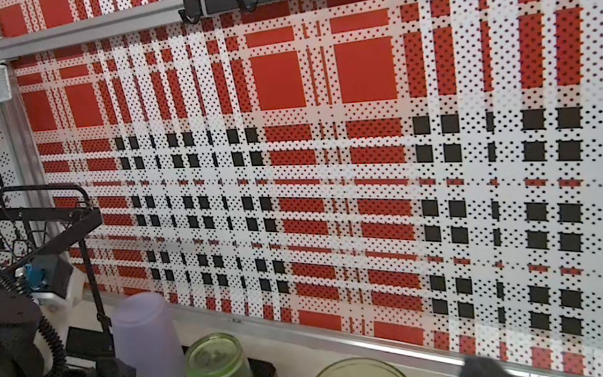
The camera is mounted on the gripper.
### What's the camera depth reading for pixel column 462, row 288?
65.0 cm

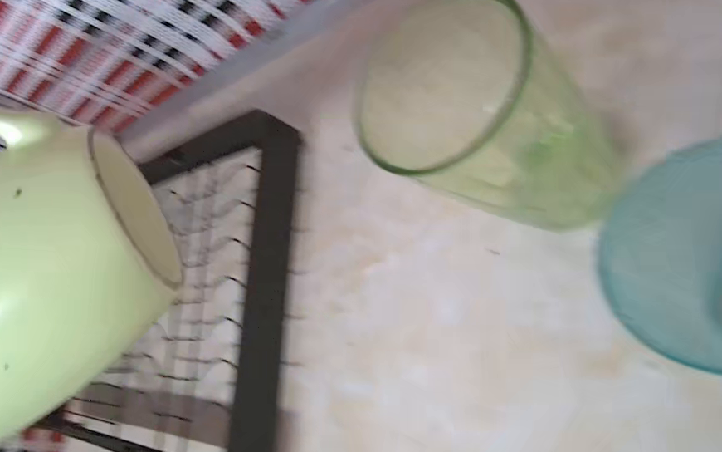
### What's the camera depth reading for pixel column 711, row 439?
31.2 cm

